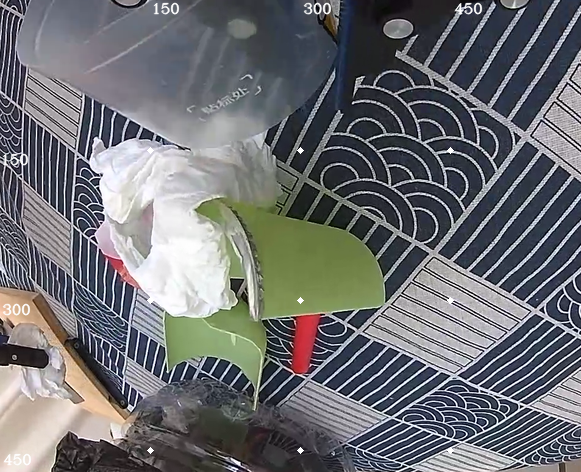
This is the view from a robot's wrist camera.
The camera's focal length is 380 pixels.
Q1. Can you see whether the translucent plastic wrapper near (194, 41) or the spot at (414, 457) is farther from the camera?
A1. The spot at (414, 457).

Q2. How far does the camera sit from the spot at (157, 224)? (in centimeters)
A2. Roughly 14.4 cm.

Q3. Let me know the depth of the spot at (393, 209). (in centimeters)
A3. Roughly 17.5 cm.

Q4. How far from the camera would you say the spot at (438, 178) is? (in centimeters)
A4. Roughly 15.9 cm.

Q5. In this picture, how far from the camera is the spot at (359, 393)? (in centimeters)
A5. Roughly 26.2 cm.

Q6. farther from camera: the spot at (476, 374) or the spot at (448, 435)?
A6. The spot at (448, 435).

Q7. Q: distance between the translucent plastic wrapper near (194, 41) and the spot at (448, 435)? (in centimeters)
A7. Roughly 32.5 cm.

